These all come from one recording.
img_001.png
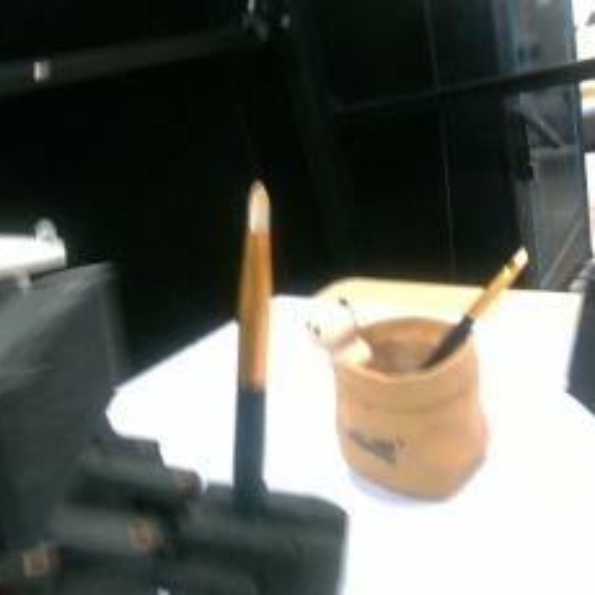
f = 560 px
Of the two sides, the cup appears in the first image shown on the right.
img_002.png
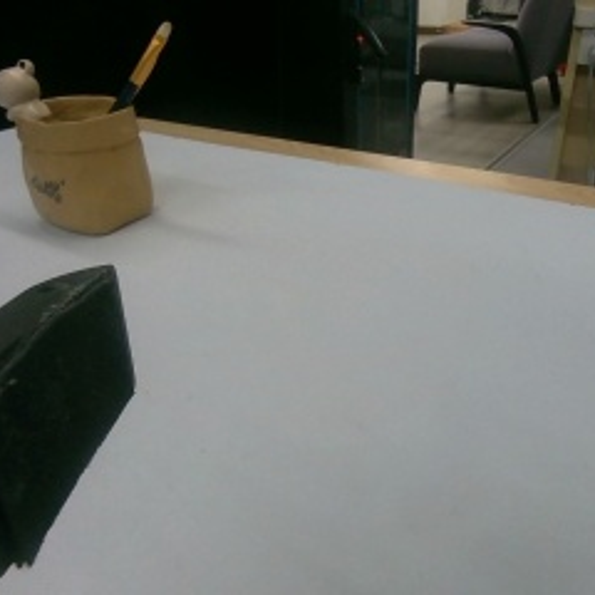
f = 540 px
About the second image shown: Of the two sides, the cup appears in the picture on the left.
